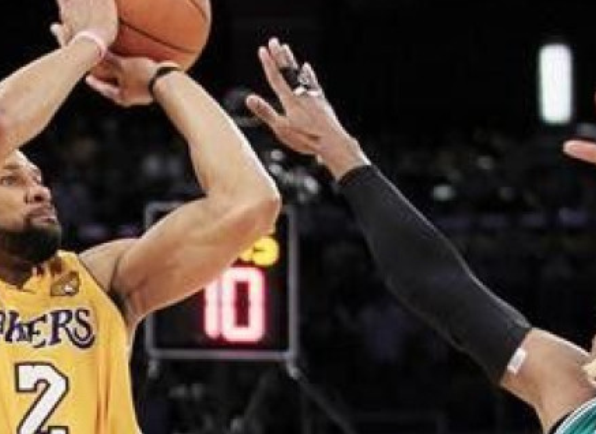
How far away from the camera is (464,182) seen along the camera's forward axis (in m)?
24.9

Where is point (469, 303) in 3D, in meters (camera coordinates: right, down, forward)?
(0.36, 0.18, 7.91)

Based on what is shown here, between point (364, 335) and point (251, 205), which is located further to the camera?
point (364, 335)

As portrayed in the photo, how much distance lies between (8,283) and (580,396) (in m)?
1.25

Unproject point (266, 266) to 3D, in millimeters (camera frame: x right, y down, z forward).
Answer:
(-129, 205, 15521)

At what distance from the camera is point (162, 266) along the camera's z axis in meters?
8.07

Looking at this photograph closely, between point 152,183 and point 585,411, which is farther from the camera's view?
point 152,183

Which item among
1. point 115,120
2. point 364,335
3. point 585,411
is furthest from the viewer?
point 115,120

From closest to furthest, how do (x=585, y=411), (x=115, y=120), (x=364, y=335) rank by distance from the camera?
1. (x=585, y=411)
2. (x=364, y=335)
3. (x=115, y=120)

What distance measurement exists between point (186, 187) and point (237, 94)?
1563mm

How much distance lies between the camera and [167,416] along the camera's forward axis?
20531 mm

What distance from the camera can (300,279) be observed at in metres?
22.1

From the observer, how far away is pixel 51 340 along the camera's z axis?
7.76m

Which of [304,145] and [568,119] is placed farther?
[568,119]

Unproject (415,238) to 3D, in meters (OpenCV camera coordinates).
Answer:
(0.25, 0.05, 8.02)

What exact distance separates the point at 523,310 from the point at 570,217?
34.5 inches

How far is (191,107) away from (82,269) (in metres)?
0.42

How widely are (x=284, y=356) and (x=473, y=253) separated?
8.30 m

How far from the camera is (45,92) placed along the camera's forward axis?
7.73 meters

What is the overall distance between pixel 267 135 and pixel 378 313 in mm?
6655

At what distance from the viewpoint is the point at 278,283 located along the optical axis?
15.5 meters

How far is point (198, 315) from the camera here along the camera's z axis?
15531 mm

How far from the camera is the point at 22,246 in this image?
313 inches
